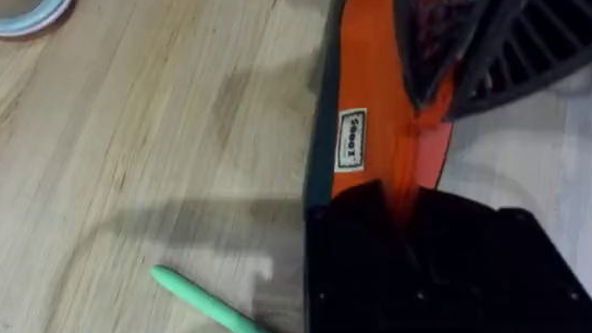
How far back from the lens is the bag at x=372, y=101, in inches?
Around 7.7 inches.
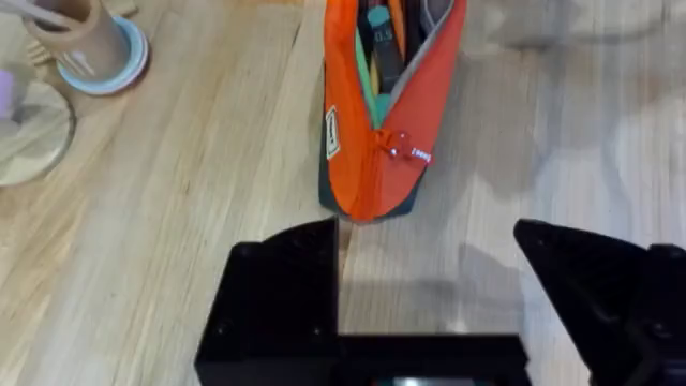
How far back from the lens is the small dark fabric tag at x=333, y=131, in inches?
Around 11.6 inches.
